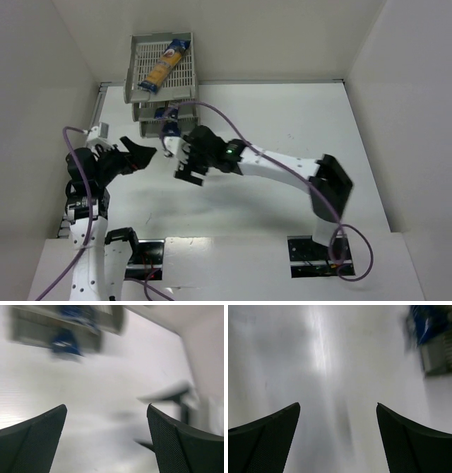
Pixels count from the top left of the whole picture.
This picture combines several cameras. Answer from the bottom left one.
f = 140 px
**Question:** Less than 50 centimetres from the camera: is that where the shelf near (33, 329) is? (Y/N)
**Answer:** Y

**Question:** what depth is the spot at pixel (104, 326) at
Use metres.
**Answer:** The spot at pixel (104, 326) sits about 0.343 metres away.

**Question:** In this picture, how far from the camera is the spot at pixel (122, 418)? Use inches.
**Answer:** I'd estimate 17.8 inches.

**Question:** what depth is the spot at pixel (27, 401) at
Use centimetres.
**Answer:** Around 30.6 centimetres.

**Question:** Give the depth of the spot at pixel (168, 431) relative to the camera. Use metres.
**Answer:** It's roughly 0.090 metres from the lens.

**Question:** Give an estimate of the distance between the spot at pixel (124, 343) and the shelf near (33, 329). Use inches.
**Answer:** They're about 13.0 inches apart.

